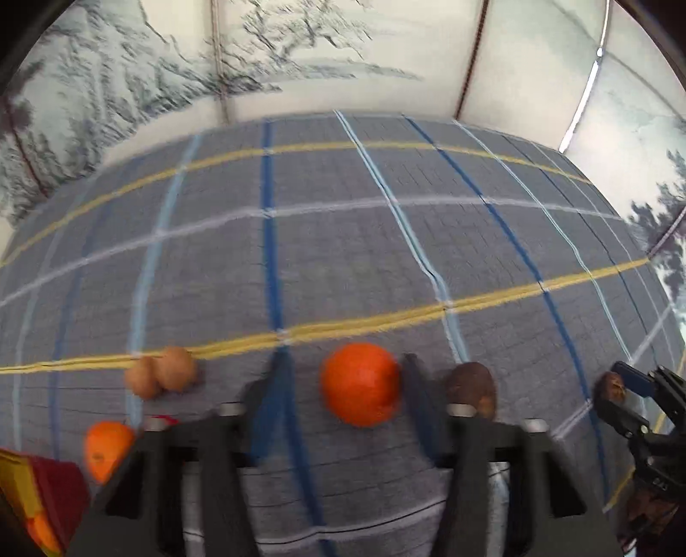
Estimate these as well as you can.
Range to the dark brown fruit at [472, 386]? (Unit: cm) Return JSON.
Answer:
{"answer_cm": 10.6}
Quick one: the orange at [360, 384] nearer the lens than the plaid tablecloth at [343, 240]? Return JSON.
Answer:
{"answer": true}
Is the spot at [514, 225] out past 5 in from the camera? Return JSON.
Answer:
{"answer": true}
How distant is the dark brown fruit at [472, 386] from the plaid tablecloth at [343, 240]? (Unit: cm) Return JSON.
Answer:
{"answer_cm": 12.8}
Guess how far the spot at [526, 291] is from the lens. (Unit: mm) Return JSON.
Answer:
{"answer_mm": 173}
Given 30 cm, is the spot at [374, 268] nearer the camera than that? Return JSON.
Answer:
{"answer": true}
